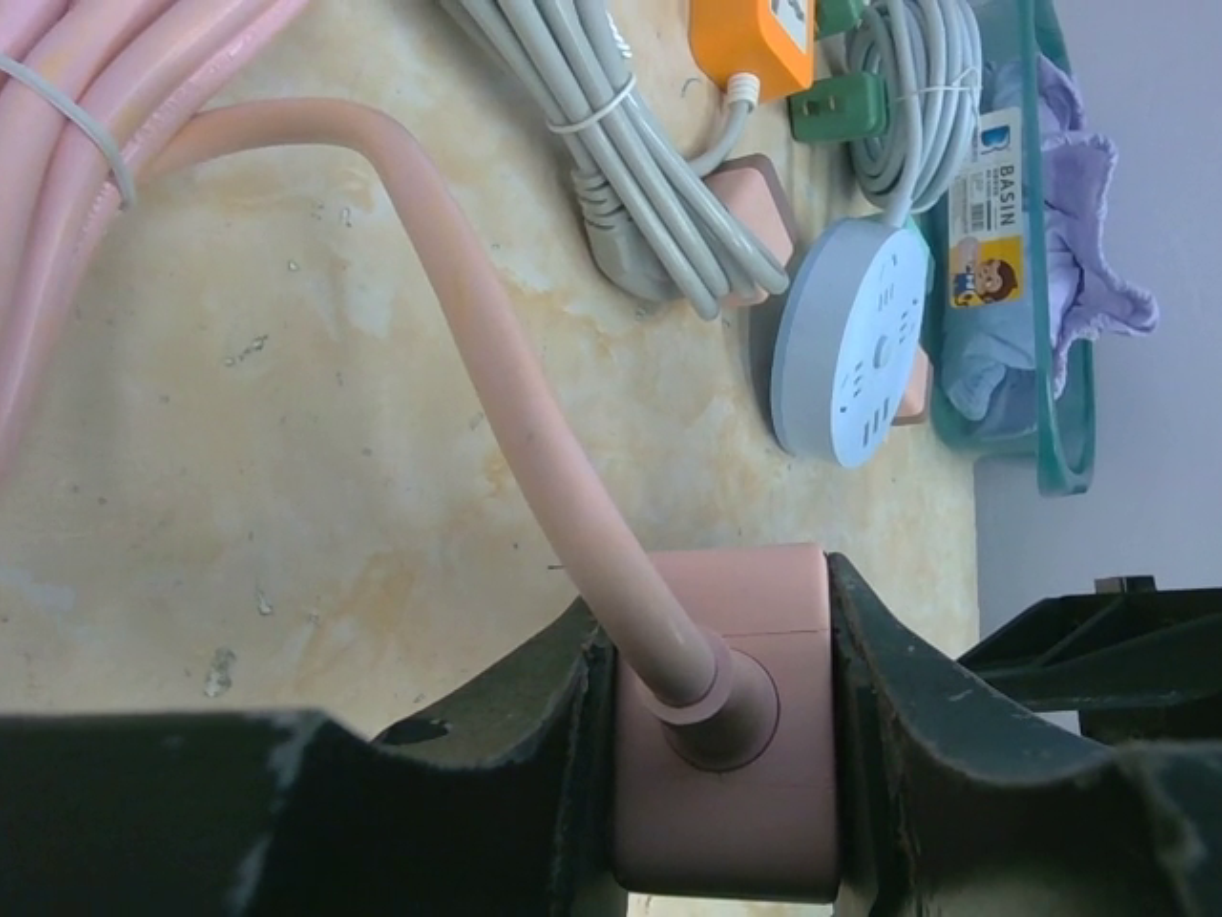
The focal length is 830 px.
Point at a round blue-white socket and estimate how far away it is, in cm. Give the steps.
Position in the image: (852, 319)
Edge pixels: (821, 457), (875, 223)
Size in pixels = √((875 − 821)² + (457 − 223)²) = 240 px
Real size ≈ 9.9 cm
Depth = focal length × real size / size in pixels = 830 × 9.9 / 240 = 34.2 cm
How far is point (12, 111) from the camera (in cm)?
12.6
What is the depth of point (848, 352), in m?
0.33
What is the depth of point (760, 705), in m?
0.10
